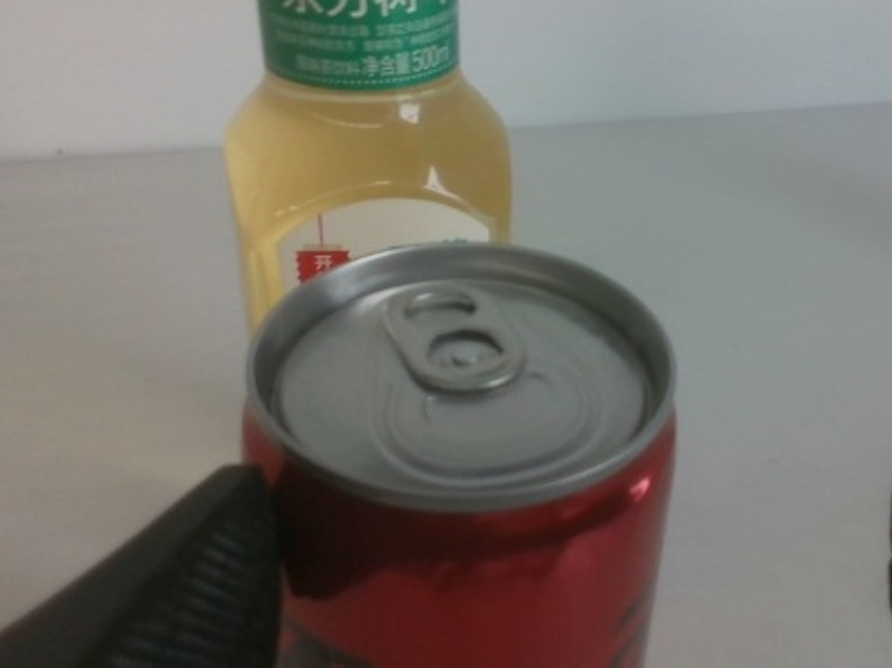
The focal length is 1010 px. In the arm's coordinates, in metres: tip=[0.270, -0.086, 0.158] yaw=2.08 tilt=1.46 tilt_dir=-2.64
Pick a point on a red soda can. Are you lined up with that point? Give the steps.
Red soda can: pixel (460, 431)
Going straight down, the gripper lands at: (601, 512)
Offset right in the picture ≈ -0.016 m
Offset up in the picture ≈ 0.006 m
Picture right, in the arm's axes = (cos(yaw), sin(yaw)) = (cos(2.08), sin(2.08)) = (-0.487, 0.873)
Picture up, in the arm's axes = (-sin(yaw), cos(yaw)) = (-0.873, -0.487)
Move = offset right × picture right + offset up × picture up = -0.016 × (-0.487, 0.873) + 0.006 × (-0.873, -0.487) = (0.003, -0.017) m
Target = tip + move = (0.270, -0.086) + (0.003, -0.017) = (0.273, -0.103) m
Length of the move = √(0.003² + (-0.017)²) = 0.017 m
Lined up (within 0.02 m)? 0.017 < 0.02, so yes
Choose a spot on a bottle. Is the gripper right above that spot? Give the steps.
Bottle: pixel (366, 140)
Going straight down, the gripper lands at: (601, 512)
Offset right in the picture ≈ -0.042 m
Offset up in the picture ≈ 0.097 m
Picture right, in the arm's axes = (cos(yaw), sin(yaw)) = (cos(2.08), sin(2.08)) = (-0.487, 0.873)
Picture up, in the arm's axes = (-sin(yaw), cos(yaw)) = (-0.873, -0.487)
Move = offset right × picture right + offset up × picture up = -0.042 × (-0.487, 0.873) + 0.097 × (-0.873, -0.487) = (-0.064, -0.084) m
Target = tip + move = (0.270, -0.086) + (-0.064, -0.084) = (0.206, -0.170) m
Length of the move = √((-0.064)² + (-0.084)²) = 0.106 m
Lined up (within 0.02 m)? 0.106 ≥ 0.02, so no
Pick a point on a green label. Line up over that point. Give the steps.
Green label: pixel (357, 7)
Going straight down, the gripper lands at: (601, 512)
Offset right in the picture ≈ -0.044 m
Offset up in the picture ≈ 0.100 m
Picture right, in the arm's axes = (cos(yaw), sin(yaw)) = (cos(2.08), sin(2.08)) = (-0.487, 0.873)
Picture up, in the arm's axes = (-sin(yaw), cos(yaw)) = (-0.873, -0.487)
Move = offset right × picture right + offset up × picture up = -0.044 × (-0.487, 0.873) + 0.100 × (-0.873, -0.487) = (-0.066, -0.087) m
Target = tip + move = (0.270, -0.086) + (-0.066, -0.087) = (0.204, -0.173) m
Length of the move = √((-0.066)² + (-0.087)²) = 0.109 m
Lined up before the move (within 0.02 m)? 0.109 ≥ 0.02, so no
